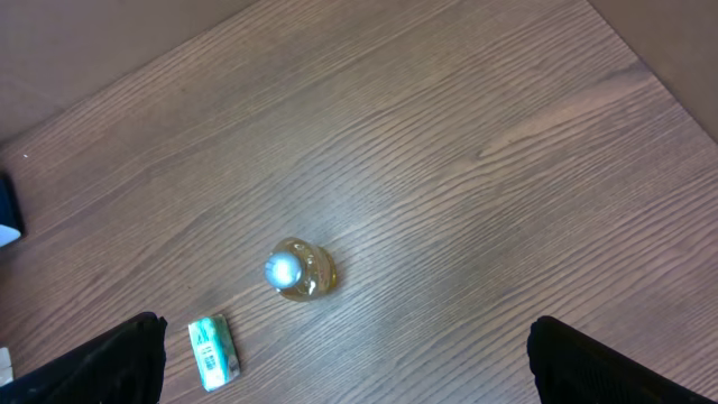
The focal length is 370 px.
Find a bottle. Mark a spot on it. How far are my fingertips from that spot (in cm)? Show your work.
Where the fingertips would meet: pixel (355, 334), depth ≈ 9.5 cm
Bottle: pixel (300, 271), depth ≈ 37.2 cm
Forward = object depth - fingertip depth = 37.2 - 9.5 = 27.7 cm
Right of the fingertips ≈ -5.7 cm
Down from the fingertips ≈ 3.7 cm
Total distance = sqrt(forward^2 + right^2 + down^2) = sqrt(27.7^2 + (-5.7)^2 + 3.7^2) = 28.5 cm
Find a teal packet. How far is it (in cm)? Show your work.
Position in the image: (210, 338)
Opposite edges: (196, 357), (233, 346)
Size in pixels = sqrt((233 - 196)^2 + (357 - 346)^2) = 39 px
Actual size ≈ 4.3 cm
Distance from the camera = focal length * actual size / size in pixels = 370 * 4.3 / 39 = 40.8 cm
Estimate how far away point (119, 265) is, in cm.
48.2
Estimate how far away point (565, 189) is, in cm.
45.4
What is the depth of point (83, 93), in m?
0.530
